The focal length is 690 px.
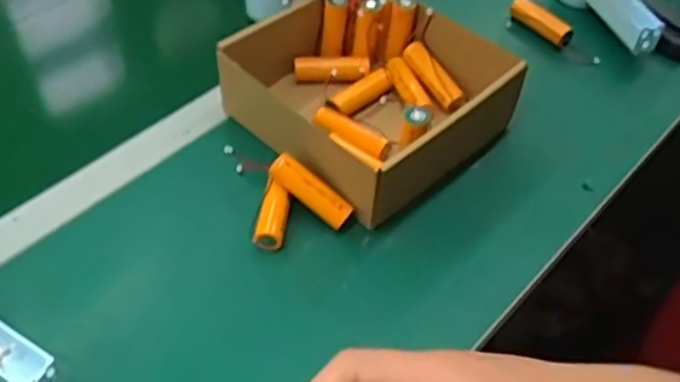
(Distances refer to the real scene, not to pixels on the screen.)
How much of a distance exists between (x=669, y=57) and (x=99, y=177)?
58.1cm

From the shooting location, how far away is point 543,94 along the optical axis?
0.72m

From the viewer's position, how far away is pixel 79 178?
0.58m

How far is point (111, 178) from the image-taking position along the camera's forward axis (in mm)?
594

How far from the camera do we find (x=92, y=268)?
1.664 ft

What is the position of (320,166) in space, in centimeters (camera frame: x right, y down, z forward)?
(-1.6, -2.0, 55.1)

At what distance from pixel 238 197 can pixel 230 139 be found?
2.53 inches

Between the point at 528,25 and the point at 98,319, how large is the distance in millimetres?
520

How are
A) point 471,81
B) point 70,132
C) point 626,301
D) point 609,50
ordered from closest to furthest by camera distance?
point 471,81
point 609,50
point 70,132
point 626,301

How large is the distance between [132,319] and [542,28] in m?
0.50

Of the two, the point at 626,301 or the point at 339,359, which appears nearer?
the point at 339,359

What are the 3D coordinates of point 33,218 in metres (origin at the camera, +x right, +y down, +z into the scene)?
(-0.254, 0.023, 0.563)

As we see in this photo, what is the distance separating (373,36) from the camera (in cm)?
64.3

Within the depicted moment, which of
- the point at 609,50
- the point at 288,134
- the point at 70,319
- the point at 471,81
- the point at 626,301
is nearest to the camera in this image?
the point at 70,319

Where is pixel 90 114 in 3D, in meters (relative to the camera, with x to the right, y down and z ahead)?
(-0.408, -0.126, 1.114)

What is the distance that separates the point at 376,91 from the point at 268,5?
170 mm

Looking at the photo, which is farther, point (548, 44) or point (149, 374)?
point (548, 44)

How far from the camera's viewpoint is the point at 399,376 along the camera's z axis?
0.30 meters

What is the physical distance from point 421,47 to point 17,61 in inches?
28.36

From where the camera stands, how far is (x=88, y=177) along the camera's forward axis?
1.926ft

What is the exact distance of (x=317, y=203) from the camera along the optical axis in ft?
1.77

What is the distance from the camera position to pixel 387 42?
0.66 m

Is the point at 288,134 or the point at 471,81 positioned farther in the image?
the point at 471,81
